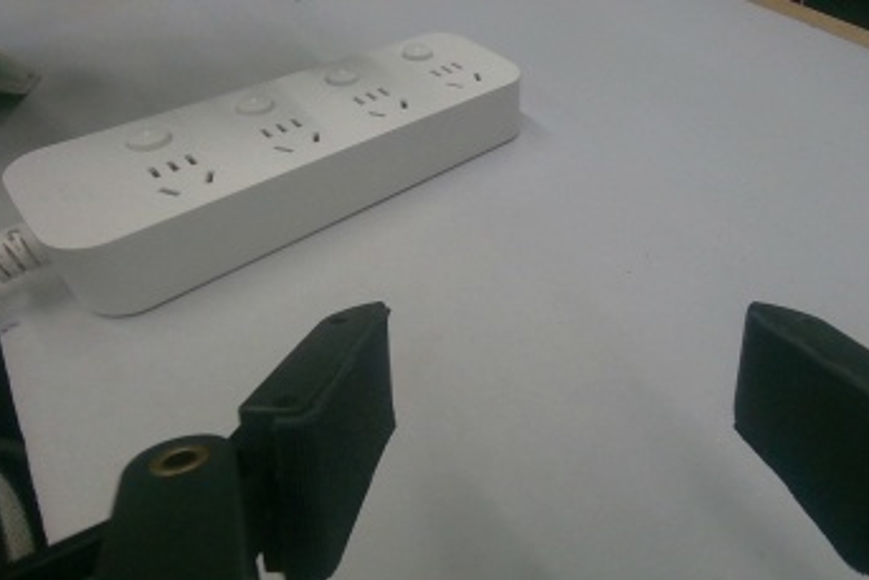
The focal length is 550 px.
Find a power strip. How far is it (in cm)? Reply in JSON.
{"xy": [163, 198], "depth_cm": 18.4}
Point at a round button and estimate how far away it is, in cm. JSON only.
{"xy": [150, 135], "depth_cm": 20.6}
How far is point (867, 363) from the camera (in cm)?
8.0
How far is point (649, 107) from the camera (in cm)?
31.1
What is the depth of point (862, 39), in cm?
42.6
